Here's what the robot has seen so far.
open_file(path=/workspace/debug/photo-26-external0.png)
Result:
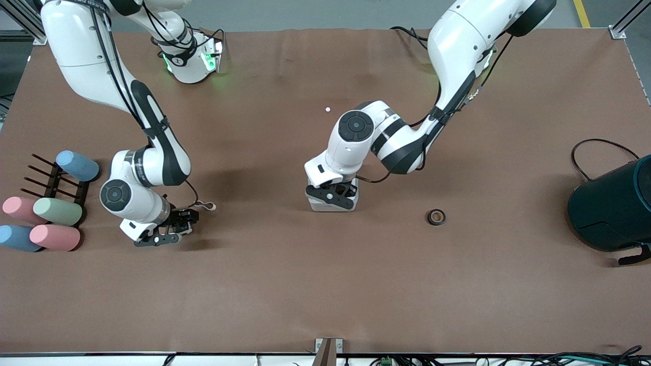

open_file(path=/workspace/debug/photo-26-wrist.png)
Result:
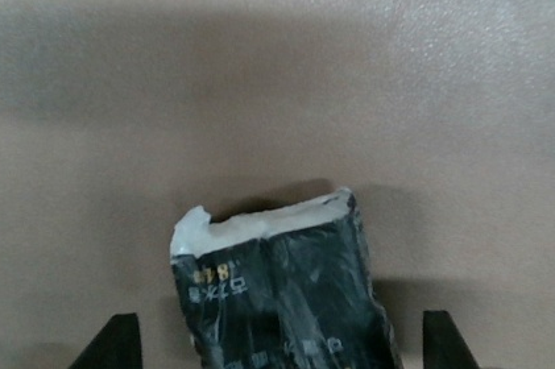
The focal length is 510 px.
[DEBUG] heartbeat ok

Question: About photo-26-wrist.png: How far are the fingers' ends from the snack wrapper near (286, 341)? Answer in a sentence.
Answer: The gap from the gripper tips to the snack wrapper near (286, 341) is around 39 millimetres.

